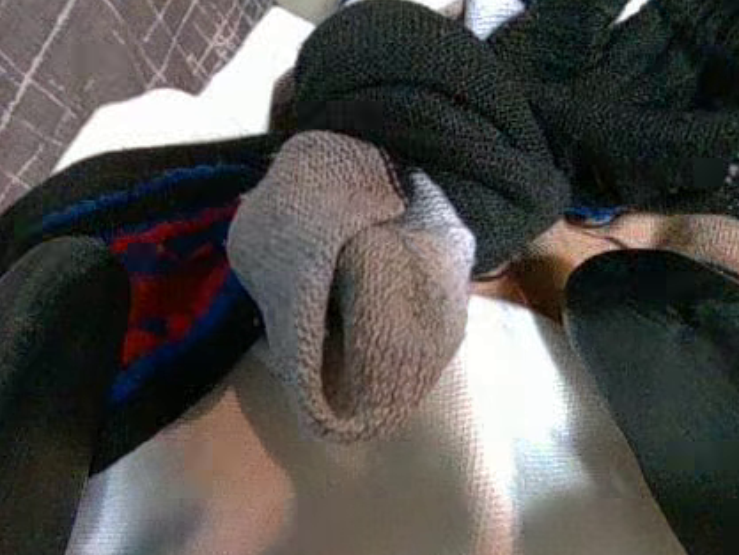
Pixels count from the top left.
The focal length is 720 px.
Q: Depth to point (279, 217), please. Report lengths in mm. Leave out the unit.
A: 81
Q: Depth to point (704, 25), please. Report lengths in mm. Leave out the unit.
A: 89
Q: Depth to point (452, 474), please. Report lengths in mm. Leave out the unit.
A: 102
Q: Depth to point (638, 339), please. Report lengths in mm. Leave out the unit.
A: 88
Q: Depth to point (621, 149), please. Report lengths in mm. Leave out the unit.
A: 93
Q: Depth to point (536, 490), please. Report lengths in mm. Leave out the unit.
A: 100
